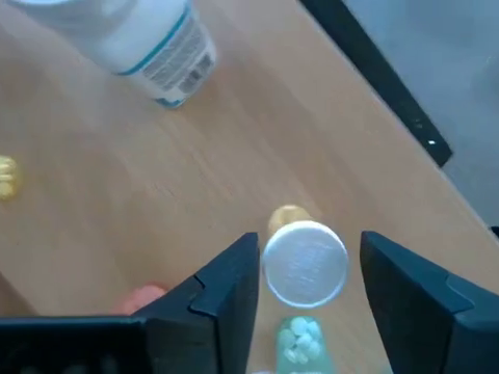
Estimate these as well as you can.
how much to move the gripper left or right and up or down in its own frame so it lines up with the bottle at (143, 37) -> left 5.3 cm and up 6.3 cm
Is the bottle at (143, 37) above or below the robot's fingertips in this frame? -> above
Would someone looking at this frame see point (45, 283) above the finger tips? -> no
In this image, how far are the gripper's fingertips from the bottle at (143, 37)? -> ~8.4 cm
